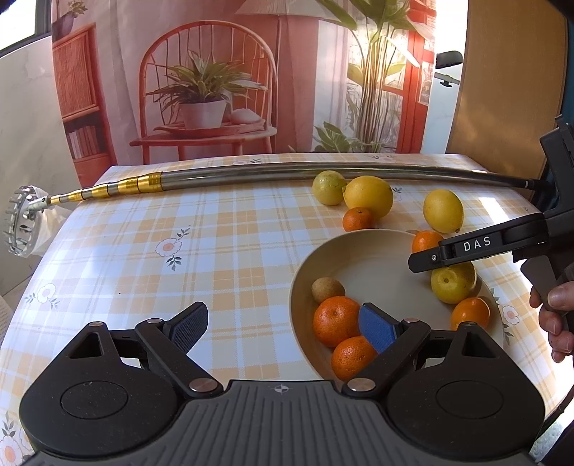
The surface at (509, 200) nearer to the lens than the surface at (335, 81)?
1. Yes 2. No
1. Yes
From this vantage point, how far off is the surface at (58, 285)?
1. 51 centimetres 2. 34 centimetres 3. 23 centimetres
3. 23 centimetres
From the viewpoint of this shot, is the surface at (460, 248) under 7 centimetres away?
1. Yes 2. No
2. No
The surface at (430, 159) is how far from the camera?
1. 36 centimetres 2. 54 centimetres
2. 54 centimetres
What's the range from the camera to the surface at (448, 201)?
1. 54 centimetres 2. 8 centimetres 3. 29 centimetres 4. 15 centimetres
3. 29 centimetres
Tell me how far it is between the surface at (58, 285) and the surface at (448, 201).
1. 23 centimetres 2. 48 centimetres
2. 48 centimetres
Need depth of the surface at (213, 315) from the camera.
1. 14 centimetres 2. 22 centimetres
2. 22 centimetres
